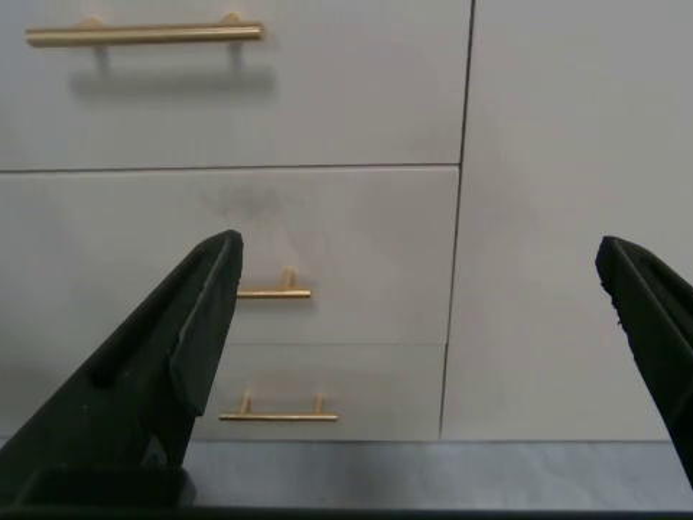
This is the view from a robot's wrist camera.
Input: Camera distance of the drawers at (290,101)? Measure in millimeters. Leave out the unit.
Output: 360
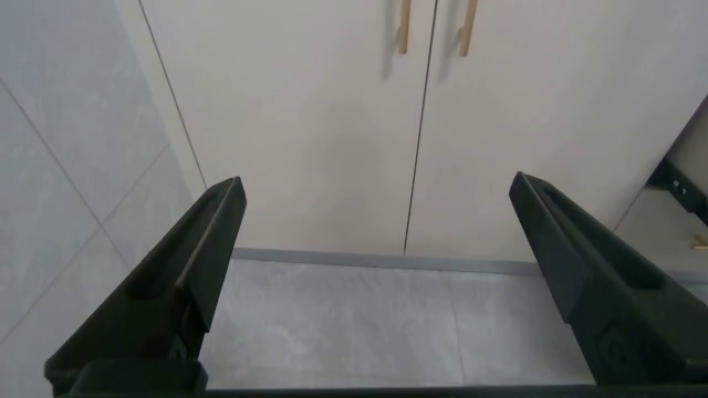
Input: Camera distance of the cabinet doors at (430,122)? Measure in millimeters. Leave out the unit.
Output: 598
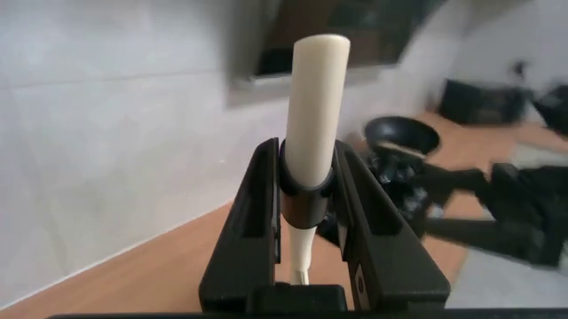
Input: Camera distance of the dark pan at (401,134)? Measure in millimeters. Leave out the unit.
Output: 1073
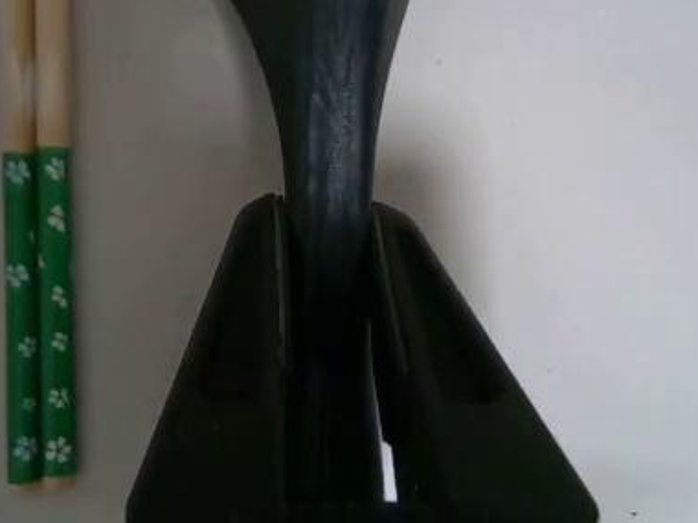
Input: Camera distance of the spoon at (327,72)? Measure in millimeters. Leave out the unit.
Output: 110
